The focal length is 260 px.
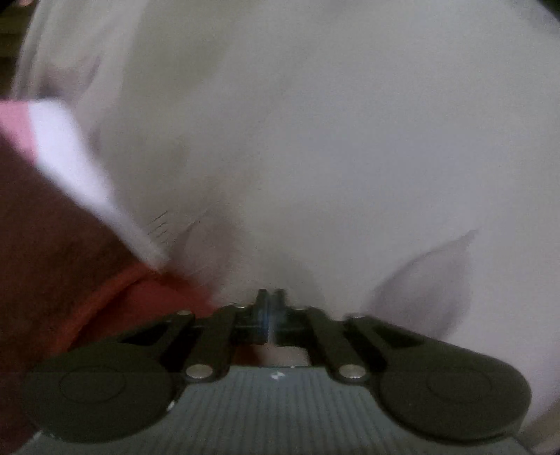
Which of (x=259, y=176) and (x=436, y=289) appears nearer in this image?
(x=436, y=289)

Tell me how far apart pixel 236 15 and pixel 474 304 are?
12.34 inches

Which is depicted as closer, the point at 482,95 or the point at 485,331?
the point at 482,95

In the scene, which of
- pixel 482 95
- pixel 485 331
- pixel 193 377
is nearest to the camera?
pixel 193 377

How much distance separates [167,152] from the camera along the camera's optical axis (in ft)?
0.826

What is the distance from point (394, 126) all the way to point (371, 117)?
0.017 metres

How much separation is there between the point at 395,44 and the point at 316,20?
0.217 feet

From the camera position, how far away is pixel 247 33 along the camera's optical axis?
0.180 m

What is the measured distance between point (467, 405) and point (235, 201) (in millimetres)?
215

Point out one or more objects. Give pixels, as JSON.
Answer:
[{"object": "maroon garment", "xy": [53, 245]}]

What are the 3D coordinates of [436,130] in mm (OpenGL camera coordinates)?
(102, 67, -136)

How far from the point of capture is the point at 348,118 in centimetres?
16.5

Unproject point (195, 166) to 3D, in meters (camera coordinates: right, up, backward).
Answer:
(-0.078, 0.067, -0.237)

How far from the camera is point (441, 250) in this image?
0.150 metres

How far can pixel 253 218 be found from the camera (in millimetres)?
221

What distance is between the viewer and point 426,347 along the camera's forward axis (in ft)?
0.204

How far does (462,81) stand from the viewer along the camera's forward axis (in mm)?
117

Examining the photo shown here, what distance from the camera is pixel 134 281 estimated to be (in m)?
0.149
